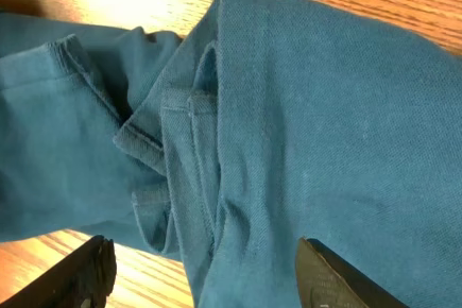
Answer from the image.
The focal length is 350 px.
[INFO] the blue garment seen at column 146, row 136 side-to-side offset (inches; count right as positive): -1.3
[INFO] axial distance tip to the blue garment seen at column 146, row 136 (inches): 4.1
